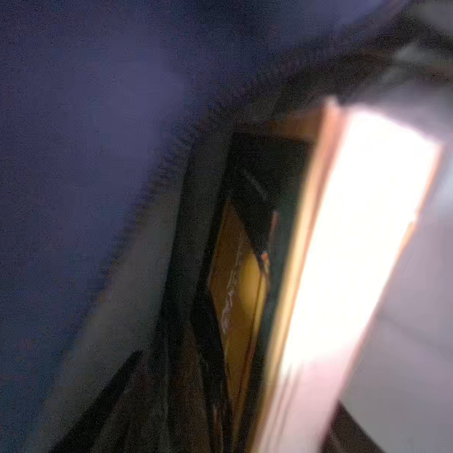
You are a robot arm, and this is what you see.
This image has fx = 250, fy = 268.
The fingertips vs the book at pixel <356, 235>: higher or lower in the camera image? Lower.
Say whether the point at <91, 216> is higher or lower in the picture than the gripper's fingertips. Higher.
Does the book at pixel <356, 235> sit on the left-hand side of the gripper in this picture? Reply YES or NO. NO.
